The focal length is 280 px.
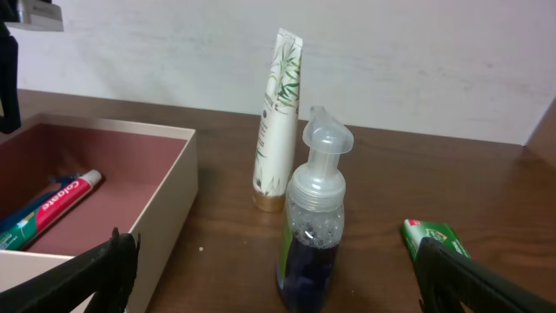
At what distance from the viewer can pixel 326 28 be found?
1.752 feet

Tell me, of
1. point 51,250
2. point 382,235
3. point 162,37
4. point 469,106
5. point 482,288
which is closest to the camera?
point 482,288

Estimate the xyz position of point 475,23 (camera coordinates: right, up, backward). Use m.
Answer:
(0.374, 0.246, -0.521)

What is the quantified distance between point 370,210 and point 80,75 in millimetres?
633

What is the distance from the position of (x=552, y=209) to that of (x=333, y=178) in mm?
453

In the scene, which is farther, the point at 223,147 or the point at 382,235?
the point at 223,147

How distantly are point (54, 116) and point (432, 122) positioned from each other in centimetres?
67.5

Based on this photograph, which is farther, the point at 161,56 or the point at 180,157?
the point at 161,56

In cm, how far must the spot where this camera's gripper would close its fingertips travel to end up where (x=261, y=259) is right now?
21.8

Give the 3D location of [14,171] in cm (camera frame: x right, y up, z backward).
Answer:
(-28.4, -1.8, -30.3)

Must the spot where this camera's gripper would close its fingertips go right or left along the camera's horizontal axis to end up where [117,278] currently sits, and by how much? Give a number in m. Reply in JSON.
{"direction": "left", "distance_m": 0.048}

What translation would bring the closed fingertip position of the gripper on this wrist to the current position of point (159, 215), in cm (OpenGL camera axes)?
(-9.9, -1.7, -14.6)

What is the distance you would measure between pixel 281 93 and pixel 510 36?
0.529 meters

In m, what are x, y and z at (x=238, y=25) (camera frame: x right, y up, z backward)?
(-0.071, 0.247, -0.537)

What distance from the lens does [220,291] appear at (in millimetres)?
263

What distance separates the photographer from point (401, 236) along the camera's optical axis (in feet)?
1.143

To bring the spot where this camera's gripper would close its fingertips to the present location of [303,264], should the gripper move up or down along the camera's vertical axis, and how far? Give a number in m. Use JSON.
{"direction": "down", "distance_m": 0.048}

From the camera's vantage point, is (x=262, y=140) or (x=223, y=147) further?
(x=223, y=147)

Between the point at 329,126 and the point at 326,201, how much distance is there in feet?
0.172

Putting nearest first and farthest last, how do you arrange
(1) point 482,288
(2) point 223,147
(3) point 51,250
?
(1) point 482,288 < (3) point 51,250 < (2) point 223,147

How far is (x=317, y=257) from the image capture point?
205 millimetres

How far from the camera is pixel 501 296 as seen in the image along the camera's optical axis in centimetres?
6.1

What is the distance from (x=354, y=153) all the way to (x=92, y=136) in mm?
408

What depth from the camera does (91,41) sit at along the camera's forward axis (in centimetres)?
55.6

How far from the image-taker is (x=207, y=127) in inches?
21.64

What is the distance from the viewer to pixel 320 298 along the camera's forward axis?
0.242 metres

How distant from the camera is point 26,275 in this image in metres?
0.178
